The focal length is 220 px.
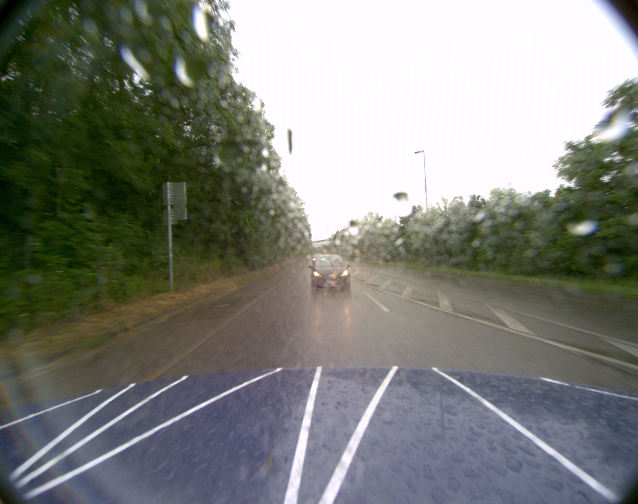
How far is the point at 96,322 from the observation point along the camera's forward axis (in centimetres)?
519

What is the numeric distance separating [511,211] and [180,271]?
18.0 m

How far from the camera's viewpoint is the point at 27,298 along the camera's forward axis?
3.96 m

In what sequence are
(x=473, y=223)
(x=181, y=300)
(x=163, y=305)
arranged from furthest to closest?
(x=473, y=223)
(x=181, y=300)
(x=163, y=305)

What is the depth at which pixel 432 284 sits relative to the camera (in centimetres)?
1039

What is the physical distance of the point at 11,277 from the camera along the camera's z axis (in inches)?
198

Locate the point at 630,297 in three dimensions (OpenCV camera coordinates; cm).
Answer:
(896, 125, 647)

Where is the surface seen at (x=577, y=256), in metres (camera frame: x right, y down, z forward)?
(10.46, 0.08, 9.12)

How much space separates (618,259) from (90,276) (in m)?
17.5

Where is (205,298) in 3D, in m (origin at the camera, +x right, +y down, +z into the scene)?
(-4.45, 1.70, 8.70)

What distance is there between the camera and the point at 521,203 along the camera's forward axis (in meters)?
12.3

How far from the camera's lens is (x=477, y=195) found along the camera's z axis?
49.7 ft

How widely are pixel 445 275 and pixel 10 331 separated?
1633 cm

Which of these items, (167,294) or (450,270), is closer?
(167,294)

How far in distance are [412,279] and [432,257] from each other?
8.42m

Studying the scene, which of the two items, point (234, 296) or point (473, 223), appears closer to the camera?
point (234, 296)

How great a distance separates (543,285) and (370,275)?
835 cm

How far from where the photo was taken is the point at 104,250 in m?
6.35

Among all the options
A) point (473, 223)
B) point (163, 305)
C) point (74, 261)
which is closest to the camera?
point (74, 261)

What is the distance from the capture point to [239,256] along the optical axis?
16.1m

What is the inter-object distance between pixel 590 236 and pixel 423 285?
6.29 metres

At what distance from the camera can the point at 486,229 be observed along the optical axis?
51.2 ft

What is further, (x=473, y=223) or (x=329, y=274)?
(x=473, y=223)
